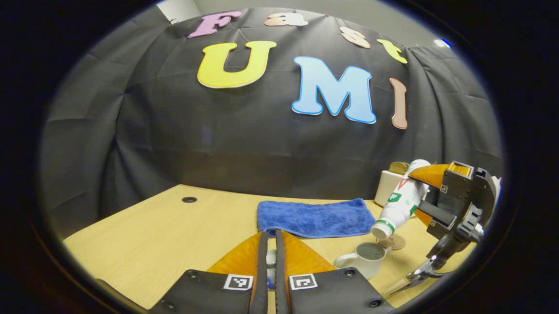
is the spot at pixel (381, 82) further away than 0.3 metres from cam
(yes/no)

Yes

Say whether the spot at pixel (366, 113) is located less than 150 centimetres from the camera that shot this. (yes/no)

Yes

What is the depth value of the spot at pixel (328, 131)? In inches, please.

Roughly 25.2 inches

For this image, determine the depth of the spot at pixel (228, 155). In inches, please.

Roughly 25.3 inches

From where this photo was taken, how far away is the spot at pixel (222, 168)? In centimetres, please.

Roughly 65.2 centimetres

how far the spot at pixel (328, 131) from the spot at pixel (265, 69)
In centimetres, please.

Roughly 41.1 centimetres

